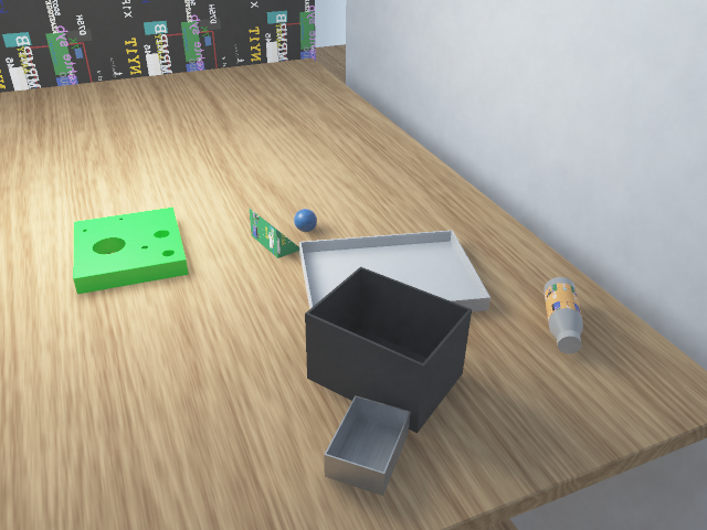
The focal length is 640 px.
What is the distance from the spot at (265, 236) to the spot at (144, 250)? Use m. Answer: 0.191
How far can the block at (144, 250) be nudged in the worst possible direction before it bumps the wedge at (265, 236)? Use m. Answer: 0.116
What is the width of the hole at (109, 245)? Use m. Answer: 0.050
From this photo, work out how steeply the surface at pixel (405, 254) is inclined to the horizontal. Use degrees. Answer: 0
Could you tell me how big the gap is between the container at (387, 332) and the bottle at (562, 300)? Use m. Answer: 0.132
